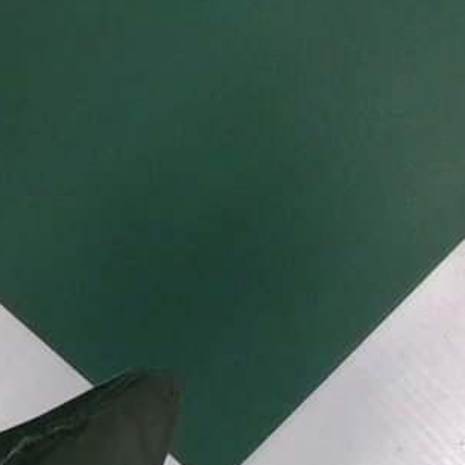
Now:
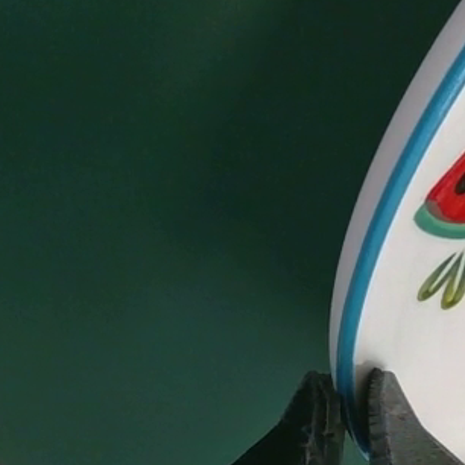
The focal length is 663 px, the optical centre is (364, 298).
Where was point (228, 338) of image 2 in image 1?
[152, 141]
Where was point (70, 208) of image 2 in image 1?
[28, 26]
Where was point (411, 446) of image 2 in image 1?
on the gripper
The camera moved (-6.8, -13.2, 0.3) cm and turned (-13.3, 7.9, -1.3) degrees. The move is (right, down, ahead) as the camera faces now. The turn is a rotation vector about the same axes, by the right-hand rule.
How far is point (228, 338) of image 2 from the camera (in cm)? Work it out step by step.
In image 1: (152, 141)
Lens distortion: small
Corrected for the turn = (152, 141) rotated by (13.3, -7.9, 1.3) degrees = (26, -57)
Disparity in y = -57 − 338 = -395 px
Pixels from centre = -57 − 298 = -355 px
Depth = (focal length × move down − pixels from centre × move ahead) ÷ disparity = (663 × (-13.2) − (-355) × 0.3) ÷ (-395) = (-8751.6 − (-106.5)) ÷ (-395) = -8645.1 ÷ (-395) = 21.9 cm
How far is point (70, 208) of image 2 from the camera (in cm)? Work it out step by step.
In image 1: (28, 26)
Lens distortion: too large to triangulate
Estimated depth ≈ 19.4 cm
